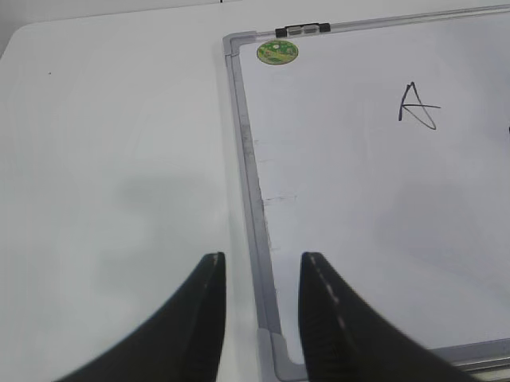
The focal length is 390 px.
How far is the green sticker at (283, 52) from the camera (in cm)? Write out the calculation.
Physical size ≈ 5.5 cm
Edge pixels: (257, 52), (298, 52)
Size in the image = 298 - 257 = 41 px
Depth = focal length * physical size / size in the image = 390 * 5.5 / 41 = 52.3 cm
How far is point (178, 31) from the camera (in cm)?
58.8
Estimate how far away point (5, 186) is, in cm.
41.9
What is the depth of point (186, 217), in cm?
37.7
